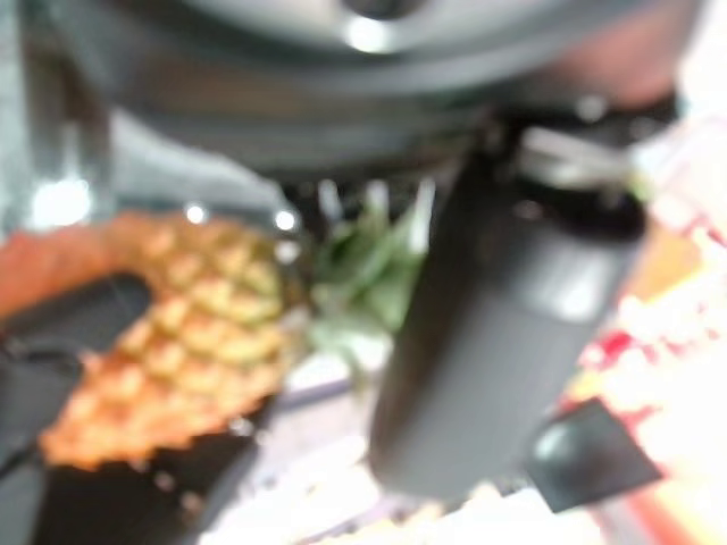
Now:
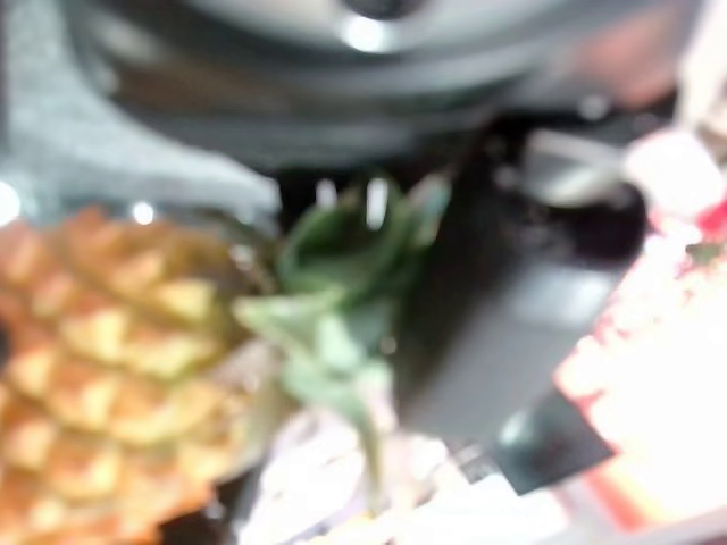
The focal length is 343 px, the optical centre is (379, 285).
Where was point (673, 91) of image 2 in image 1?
on the gripper
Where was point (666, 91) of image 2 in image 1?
on the gripper
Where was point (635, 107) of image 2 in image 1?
on the gripper
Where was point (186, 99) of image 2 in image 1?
on the gripper
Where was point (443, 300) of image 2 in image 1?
on the gripper
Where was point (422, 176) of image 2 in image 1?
on the gripper
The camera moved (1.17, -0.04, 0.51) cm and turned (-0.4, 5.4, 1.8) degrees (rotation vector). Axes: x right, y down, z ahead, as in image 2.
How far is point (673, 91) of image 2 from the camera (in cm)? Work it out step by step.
In image 1: it moves with the camera, so can't triangulate
Depth by eye ~ 4.7 cm
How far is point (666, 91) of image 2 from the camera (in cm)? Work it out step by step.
In image 1: it moves with the camera, so can't triangulate
Depth by eye ~ 4.7 cm
